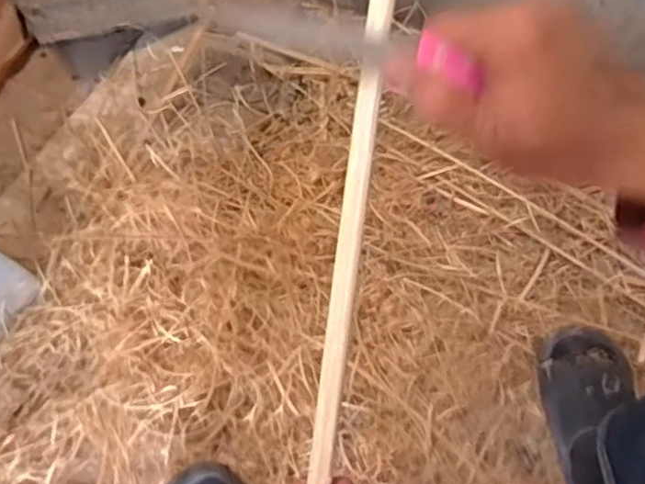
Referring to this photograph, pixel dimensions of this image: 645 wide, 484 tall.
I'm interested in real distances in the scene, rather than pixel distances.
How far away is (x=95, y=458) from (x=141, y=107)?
0.546 m

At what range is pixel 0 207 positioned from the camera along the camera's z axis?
1090 mm

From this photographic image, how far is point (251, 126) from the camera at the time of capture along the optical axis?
101.9cm

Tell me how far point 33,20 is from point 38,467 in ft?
2.392

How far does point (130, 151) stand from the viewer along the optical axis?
3.364 ft

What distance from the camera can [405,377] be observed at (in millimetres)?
856

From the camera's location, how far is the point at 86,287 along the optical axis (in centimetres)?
93.8

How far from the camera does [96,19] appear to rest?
1.150 meters

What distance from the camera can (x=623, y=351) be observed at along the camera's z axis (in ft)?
2.797

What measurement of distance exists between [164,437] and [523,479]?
17.83 inches

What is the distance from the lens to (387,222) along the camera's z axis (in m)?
0.946

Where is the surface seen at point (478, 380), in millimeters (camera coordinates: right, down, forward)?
(209, 178, 854)

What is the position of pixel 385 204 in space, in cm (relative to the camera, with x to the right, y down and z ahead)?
(9.8, -6.2, 95.5)

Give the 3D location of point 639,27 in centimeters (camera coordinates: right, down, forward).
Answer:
(45.8, -31.1, 85.9)

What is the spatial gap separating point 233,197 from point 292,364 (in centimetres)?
27.0

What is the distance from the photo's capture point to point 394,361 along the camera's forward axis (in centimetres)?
86.1
